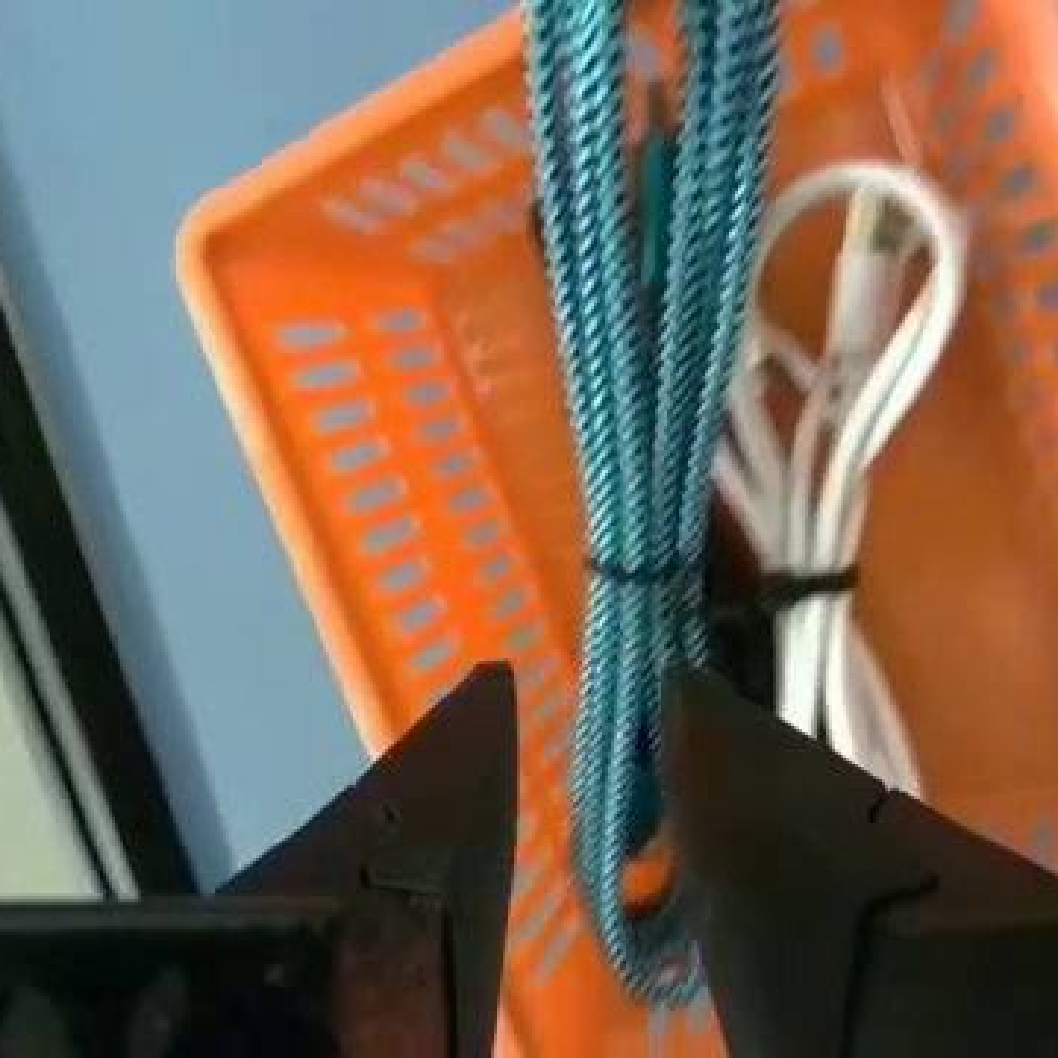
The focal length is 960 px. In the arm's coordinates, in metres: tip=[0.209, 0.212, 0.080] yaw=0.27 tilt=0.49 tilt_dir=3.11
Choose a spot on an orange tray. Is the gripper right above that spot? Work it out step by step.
Orange tray: at (1056, 598)
Where the gripper would land: (658, 648)
Offset right in the image ≈ 0.051 m
Offset up in the image ≈ -0.001 m
Image right, in the arm's axes = (cos(yaw), sin(yaw)) = (cos(0.27), sin(0.27)) = (0.964, 0.267)
Image up, in the arm's axes = (-sin(yaw), cos(yaw)) = (-0.267, 0.964)
Move = offset right * image right + offset up * image up = 0.051 * (0.964, 0.267) + (-0.001) * (-0.267, 0.964) = (0.049, 0.013) m
Goal = tip + move = (0.209, 0.212) + (0.049, 0.013) = (0.258, 0.225) m
Distance to move = sqrt(0.049^2 + 0.013^2) = 0.051 m
Lined up (within 0.02 m)? 0.051 >= 0.02, so no
